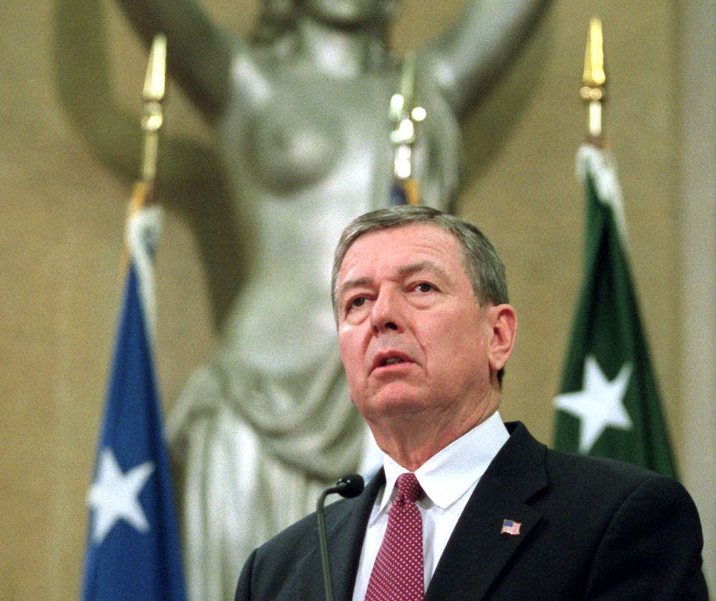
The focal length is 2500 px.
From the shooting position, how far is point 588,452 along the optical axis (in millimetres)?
8625

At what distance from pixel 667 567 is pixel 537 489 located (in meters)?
0.42

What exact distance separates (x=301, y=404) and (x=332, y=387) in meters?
0.14

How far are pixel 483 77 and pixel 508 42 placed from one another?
0.19m

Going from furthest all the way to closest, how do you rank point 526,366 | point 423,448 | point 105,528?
point 526,366
point 105,528
point 423,448

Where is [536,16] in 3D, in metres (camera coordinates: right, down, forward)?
(0.71, -1.13, 9.92)

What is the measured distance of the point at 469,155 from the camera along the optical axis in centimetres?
1070

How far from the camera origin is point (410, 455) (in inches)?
168

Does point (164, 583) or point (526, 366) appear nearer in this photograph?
point (164, 583)

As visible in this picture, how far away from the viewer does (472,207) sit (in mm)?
10578

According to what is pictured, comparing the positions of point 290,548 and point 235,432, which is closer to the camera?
point 290,548

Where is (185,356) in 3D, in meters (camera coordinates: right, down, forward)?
(-0.69, 0.22, 10.01)

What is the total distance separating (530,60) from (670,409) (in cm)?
167

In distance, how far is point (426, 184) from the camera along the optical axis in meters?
9.42

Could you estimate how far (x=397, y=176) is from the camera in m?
8.67

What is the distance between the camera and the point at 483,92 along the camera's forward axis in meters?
10.1

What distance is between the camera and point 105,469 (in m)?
8.42

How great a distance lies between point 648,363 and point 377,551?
478 cm

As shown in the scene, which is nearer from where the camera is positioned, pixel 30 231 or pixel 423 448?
pixel 423 448

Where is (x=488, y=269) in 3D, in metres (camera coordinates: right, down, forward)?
(0.24, -0.06, 4.55)

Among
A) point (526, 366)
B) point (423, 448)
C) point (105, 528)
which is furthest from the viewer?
point (526, 366)

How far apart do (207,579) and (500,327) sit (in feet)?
14.4

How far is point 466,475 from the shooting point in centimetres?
412
